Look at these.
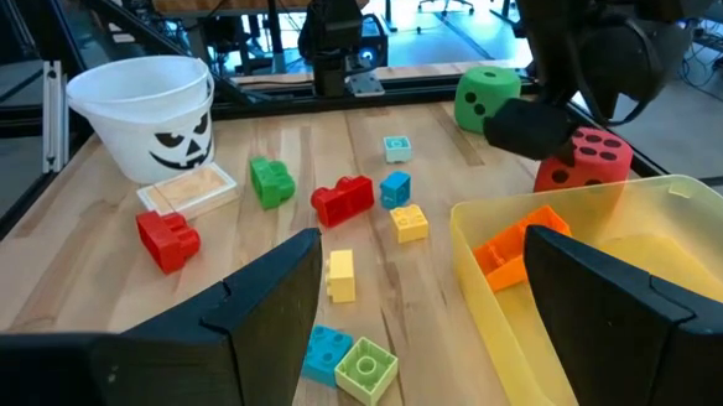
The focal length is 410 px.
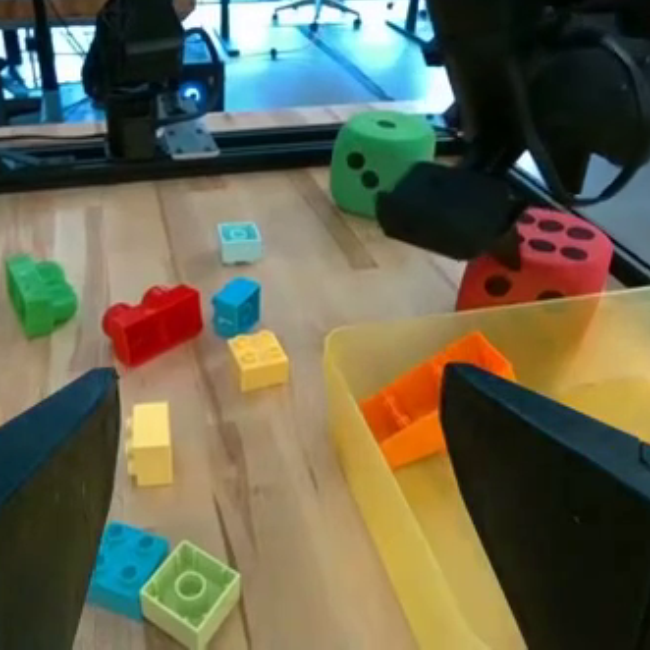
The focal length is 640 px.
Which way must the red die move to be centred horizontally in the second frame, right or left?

left

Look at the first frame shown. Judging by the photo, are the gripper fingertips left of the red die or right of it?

left

